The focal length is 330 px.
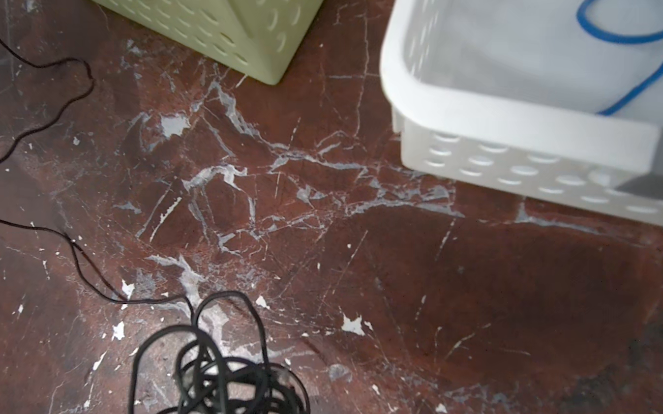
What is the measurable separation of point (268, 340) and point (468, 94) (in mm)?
139

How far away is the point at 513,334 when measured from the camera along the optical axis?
0.509 feet

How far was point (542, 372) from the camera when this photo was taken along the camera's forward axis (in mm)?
151

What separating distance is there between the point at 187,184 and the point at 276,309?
0.09 metres

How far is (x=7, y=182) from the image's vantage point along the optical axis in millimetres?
220

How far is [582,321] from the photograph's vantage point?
0.501 ft

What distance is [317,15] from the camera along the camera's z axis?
0.20 m

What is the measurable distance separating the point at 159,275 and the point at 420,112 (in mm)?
169

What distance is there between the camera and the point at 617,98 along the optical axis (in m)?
0.17

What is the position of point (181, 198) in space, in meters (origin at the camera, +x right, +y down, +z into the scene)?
(-0.092, -0.005, 0.194)

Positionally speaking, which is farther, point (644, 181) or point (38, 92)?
point (38, 92)

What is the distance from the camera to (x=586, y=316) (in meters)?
0.15

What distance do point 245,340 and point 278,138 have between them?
107 millimetres

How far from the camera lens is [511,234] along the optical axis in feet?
0.54

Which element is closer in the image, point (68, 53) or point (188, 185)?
point (188, 185)

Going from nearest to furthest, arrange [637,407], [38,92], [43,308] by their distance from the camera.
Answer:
[637,407] < [43,308] < [38,92]

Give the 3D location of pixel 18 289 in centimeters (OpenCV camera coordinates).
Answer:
(-21.6, 5.3, 20.1)

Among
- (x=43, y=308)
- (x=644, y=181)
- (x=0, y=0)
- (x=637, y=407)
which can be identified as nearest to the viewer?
(x=644, y=181)

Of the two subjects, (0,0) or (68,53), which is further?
(0,0)

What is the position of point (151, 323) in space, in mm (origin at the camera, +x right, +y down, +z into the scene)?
(-108, 65, 181)

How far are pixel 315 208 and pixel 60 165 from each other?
0.19 m

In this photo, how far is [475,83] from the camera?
0.583 ft

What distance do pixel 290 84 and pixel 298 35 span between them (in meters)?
0.02
